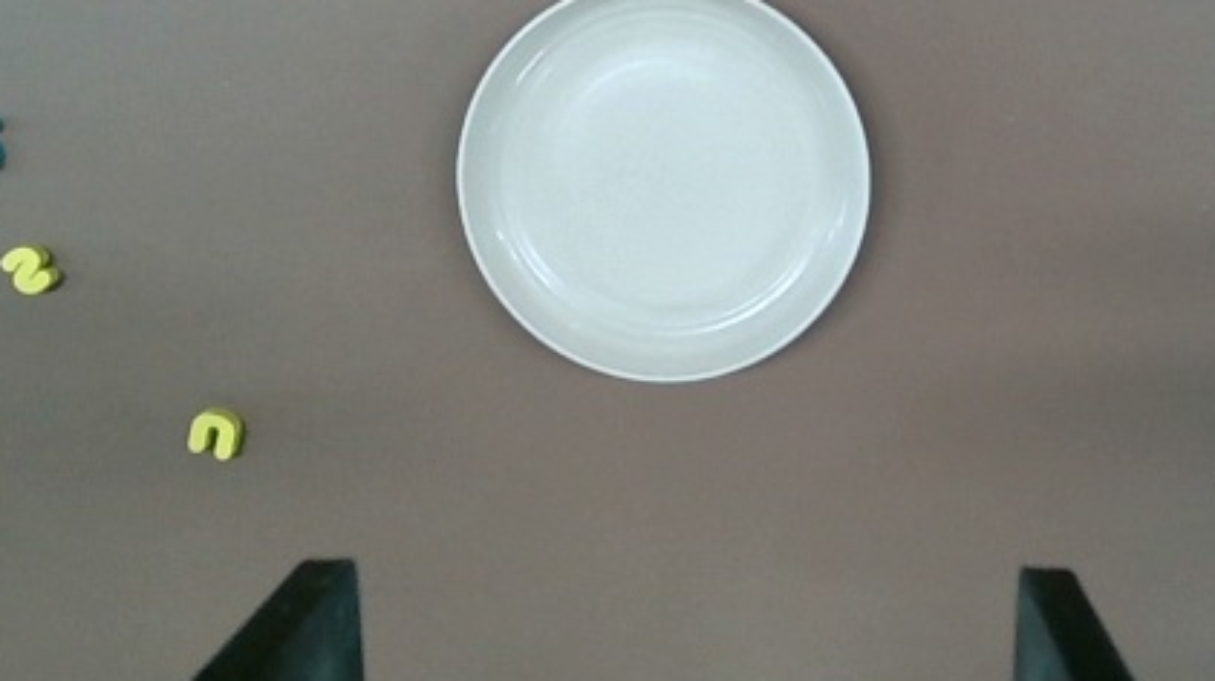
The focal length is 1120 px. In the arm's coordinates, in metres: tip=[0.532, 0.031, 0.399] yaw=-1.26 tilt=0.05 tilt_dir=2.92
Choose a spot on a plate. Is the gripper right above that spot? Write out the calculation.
Plate: pixel (665, 139)
Where the gripper would land: (761, 183)
Offset right in the image ≈ -0.047 m
Offset up in the image ≈ 0.023 m
Image right, in the arm's axes = (cos(yaw), sin(yaw)) = (cos(-1.26), sin(-1.26)) = (0.306, -0.952)
Image up, in the arm's axes = (-sin(yaw), cos(yaw)) = (0.952, 0.306)
Move = offset right * image right + offset up * image up = -0.047 * (0.306, -0.952) + 0.023 * (0.952, 0.306) = (0.008, 0.052) m
Target = tip + move = (0.532, 0.031) + (0.008, 0.052) = (0.540, 0.083) m
Length of the move = sqrt(0.008^2 + 0.052^2) = 0.053 m
Lined up (within 0.02 m)? 0.053 >= 0.02, so no
